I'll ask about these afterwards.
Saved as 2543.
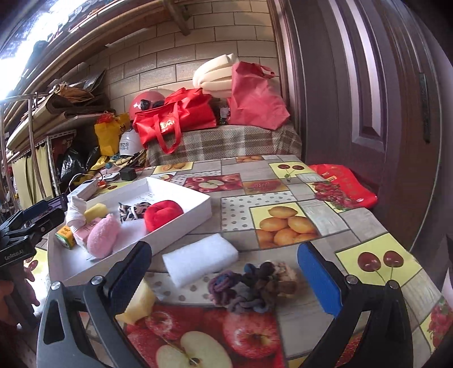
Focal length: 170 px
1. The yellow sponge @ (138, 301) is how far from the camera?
13.5 centimeters.
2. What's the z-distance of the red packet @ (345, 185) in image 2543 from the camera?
56.6 centimeters.
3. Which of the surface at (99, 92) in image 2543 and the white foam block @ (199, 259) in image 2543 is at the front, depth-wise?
The white foam block @ (199, 259) in image 2543.
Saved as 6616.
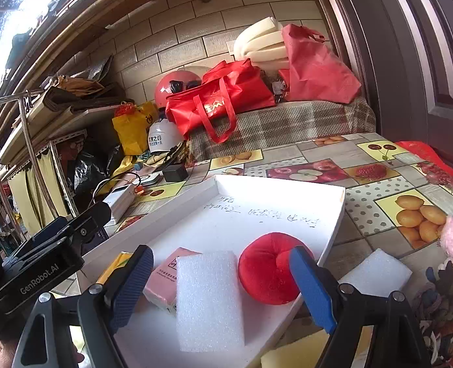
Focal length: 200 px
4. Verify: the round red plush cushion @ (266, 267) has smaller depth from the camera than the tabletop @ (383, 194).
Yes.
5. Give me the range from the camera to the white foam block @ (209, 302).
13.8 centimeters.
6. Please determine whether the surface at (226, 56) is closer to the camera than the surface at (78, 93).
No.
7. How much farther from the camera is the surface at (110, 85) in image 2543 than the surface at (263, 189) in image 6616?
59.7 centimeters.
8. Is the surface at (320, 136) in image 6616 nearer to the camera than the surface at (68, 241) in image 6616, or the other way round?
The surface at (68, 241) in image 6616.
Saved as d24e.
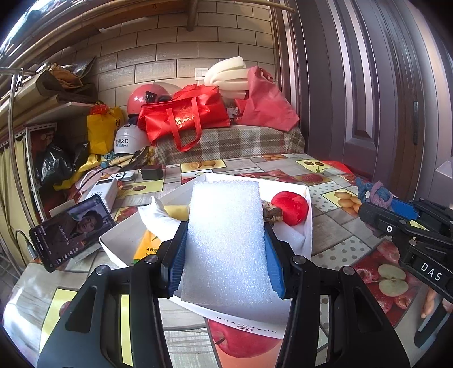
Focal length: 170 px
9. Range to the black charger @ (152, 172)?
51.5 centimeters.
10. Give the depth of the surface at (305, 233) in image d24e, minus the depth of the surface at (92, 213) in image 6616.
10.9 centimeters.
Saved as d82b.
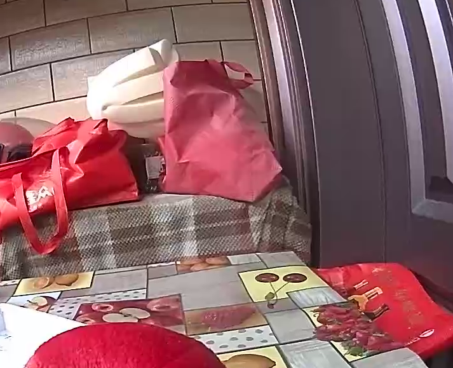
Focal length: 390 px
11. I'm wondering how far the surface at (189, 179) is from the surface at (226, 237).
15.1 centimeters.
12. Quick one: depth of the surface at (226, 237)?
84.8 centimeters.
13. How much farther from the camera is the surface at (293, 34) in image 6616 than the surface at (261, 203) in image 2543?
19.7 centimeters.
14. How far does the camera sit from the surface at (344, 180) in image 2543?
58.6 centimeters.
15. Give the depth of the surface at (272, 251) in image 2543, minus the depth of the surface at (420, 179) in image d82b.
-51.9 centimeters.
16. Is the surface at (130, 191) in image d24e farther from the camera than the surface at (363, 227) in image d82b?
No.
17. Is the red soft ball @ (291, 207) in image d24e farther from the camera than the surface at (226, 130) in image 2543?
No.
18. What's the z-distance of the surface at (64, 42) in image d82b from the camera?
115.9 centimeters.
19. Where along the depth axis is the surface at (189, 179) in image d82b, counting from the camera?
87.2 centimeters.
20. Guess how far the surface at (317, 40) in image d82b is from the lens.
86.9 centimeters.
